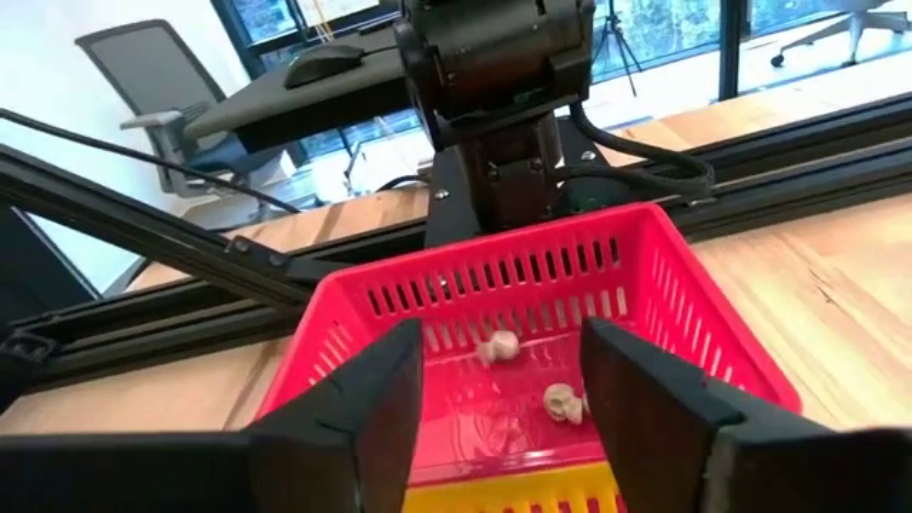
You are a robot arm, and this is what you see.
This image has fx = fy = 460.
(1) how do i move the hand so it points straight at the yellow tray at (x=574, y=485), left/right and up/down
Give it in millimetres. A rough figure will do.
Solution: 16 millimeters to the right; 36 millimeters down
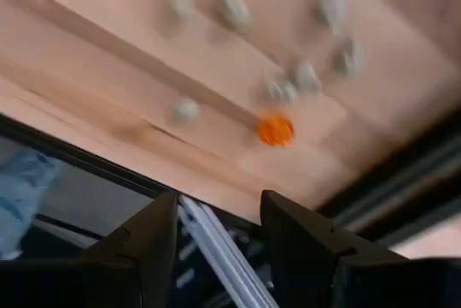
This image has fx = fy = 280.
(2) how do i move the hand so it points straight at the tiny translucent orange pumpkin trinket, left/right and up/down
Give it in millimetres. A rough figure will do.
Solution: 41 millimeters to the right; 8 millimeters up
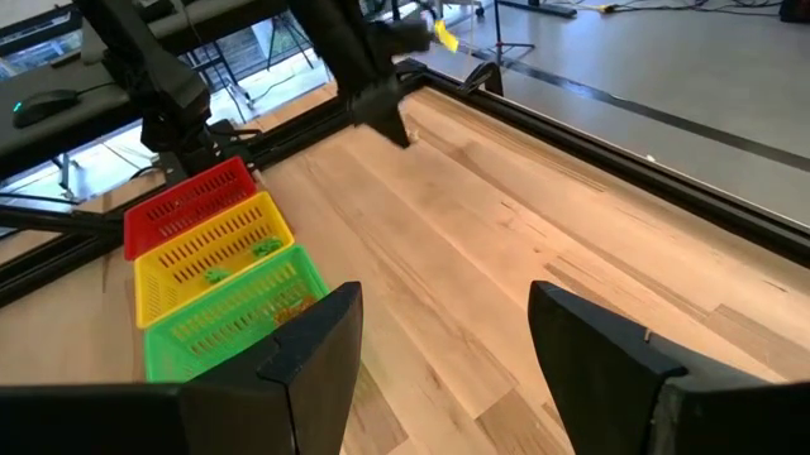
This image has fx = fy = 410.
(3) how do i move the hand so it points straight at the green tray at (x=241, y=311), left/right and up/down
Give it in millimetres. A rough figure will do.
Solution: 172 millimeters to the left; 153 millimeters down
